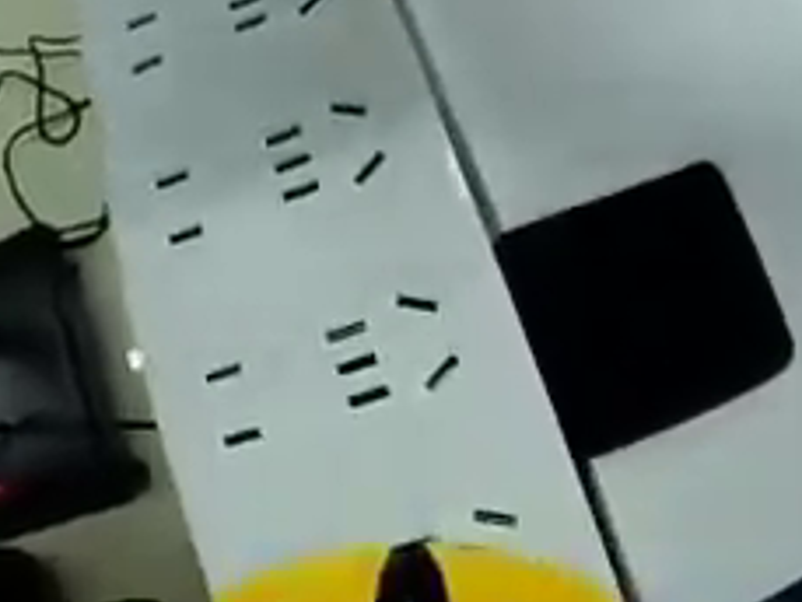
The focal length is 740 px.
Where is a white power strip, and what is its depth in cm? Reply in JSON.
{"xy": [341, 372], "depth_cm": 13.4}
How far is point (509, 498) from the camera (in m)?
0.124
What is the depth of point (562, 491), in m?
0.124
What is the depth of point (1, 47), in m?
1.022
